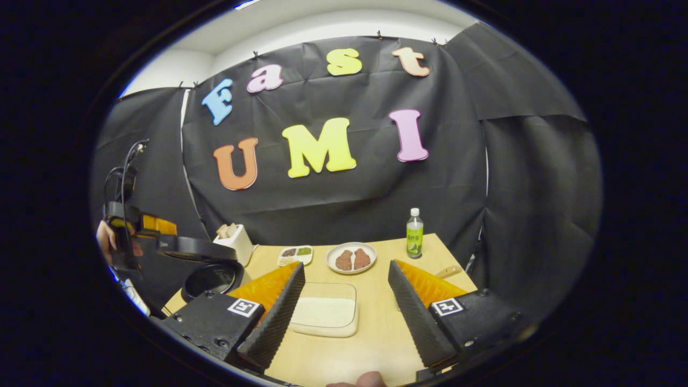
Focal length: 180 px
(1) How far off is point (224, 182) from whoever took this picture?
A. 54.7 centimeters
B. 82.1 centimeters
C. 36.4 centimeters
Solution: B
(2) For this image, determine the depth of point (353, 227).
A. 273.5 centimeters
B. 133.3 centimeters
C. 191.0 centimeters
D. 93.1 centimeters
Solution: D
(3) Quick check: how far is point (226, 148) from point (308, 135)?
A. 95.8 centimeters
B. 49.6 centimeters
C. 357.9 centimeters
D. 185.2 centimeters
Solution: B
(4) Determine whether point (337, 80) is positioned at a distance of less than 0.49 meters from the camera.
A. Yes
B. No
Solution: B
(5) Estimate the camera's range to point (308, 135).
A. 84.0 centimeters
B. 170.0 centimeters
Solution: A
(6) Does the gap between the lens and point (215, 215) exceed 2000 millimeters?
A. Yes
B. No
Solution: B
